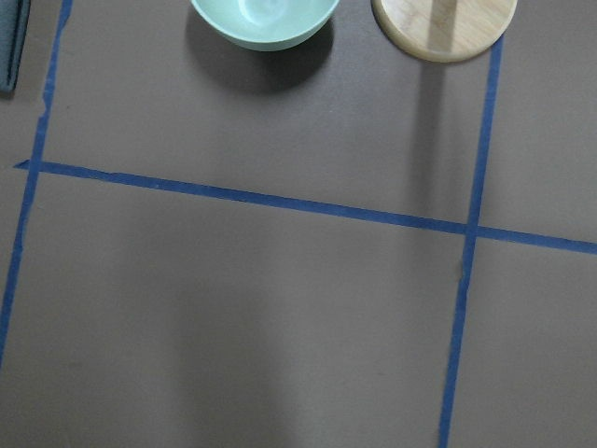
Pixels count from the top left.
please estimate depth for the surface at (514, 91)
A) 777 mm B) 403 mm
B
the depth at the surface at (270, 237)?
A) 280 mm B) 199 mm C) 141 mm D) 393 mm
D
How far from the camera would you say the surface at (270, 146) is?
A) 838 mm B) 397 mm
B
